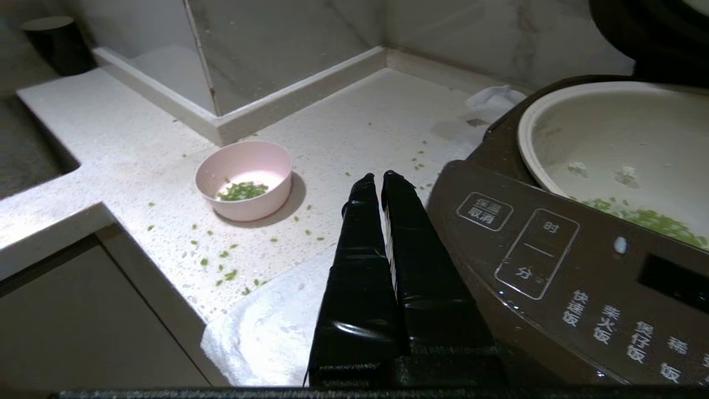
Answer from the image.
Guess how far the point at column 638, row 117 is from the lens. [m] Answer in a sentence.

I'd say 0.32 meters.

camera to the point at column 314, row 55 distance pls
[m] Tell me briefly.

Estimated at 0.62 meters.

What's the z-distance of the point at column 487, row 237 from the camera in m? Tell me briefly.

Roughly 0.16 meters.

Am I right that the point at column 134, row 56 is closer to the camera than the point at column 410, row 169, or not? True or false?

False.

